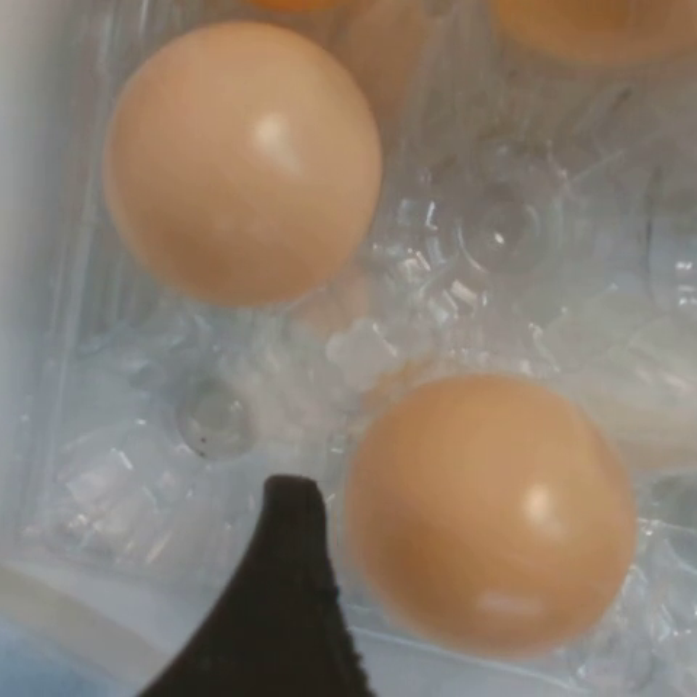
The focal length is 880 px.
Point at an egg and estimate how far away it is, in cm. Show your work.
Position in the image: (490, 511)
Endpoints: (346, 515), (635, 515)
Size in pixels = 635 - 346 = 289 px
Physical size ≈ 4.5 cm
Depth = focal length × physical size / size in pixels = 880 × 4.5 / 289 = 13.7 cm
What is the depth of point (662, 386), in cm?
17.0
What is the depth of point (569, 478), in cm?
13.2
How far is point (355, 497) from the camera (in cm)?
14.3
